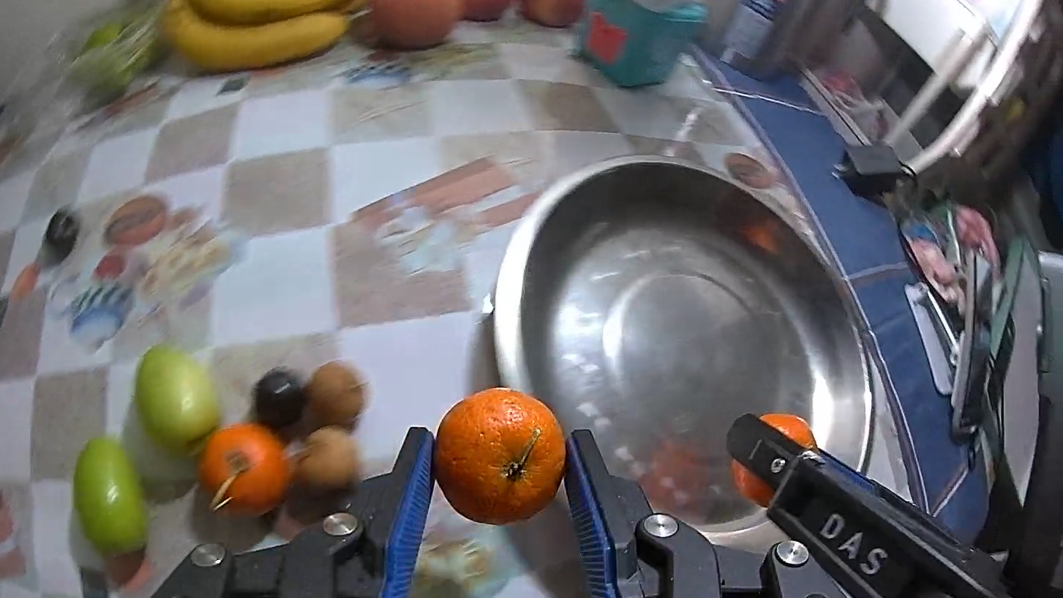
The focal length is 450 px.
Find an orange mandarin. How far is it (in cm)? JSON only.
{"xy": [500, 465], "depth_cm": 10.6}
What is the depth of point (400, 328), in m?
0.210
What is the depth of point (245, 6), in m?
0.239
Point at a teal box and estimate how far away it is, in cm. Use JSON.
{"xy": [641, 33], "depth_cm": 28.1}
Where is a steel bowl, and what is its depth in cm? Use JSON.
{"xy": [845, 348], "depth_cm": 22.3}
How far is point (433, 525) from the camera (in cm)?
17.4
